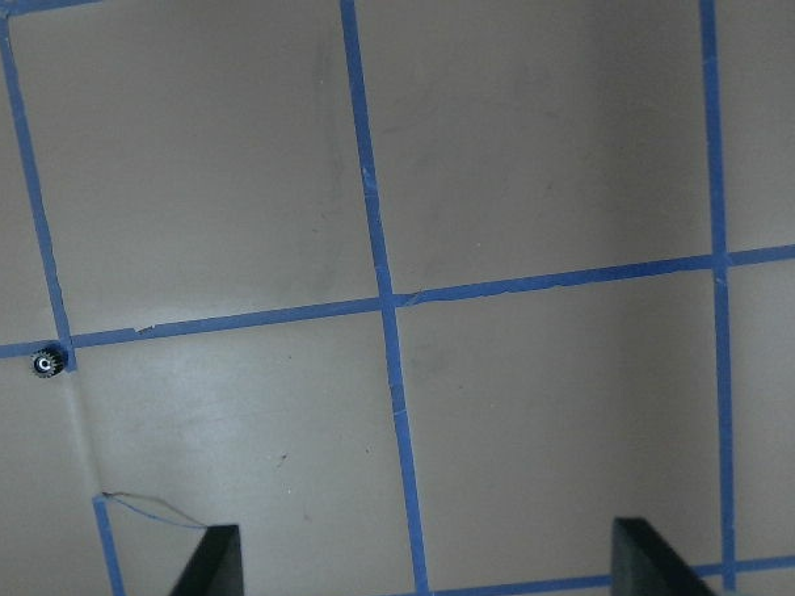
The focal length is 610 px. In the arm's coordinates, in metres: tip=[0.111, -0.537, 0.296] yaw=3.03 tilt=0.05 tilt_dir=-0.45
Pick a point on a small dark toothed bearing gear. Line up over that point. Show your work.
Small dark toothed bearing gear: at (47, 361)
Spot straight below the gripper: (413, 355)
Gap right in the image: about -0.274 m
Gap up in the image: about 0.001 m
Image right, in the arm's axes = (cos(yaw), sin(yaw)) = (cos(3.03), sin(3.03)) = (-0.994, 0.111)
Image up, in the arm's axes = (-sin(yaw), cos(yaw)) = (-0.111, -0.994)
Move = gap right * image right + gap up * image up = -0.274 * (-0.994, 0.111) + 0.001 * (-0.111, -0.994) = (0.272, -0.031) m
Target = tip + move = (0.111, -0.537) + (0.272, -0.031) = (0.383, -0.568) m
Distance to move = sqrt(0.272^2 + (-0.031)^2) = 0.274 m
Lined up before the move (within 0.02 m)? 0.274 >= 0.02, so no
